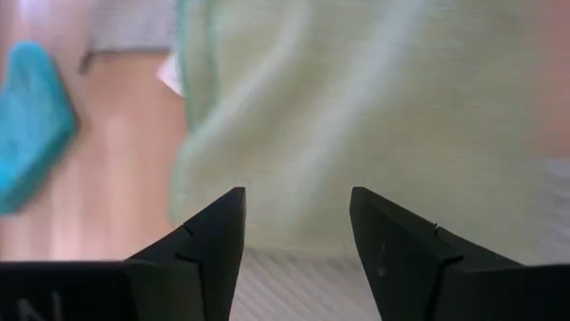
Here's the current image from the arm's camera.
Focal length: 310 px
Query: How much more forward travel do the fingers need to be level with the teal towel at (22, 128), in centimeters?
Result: 23.3cm
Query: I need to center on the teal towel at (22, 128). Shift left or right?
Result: left
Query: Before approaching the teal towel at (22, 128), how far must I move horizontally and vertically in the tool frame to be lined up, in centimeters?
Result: 29.0cm left, 3.4cm down
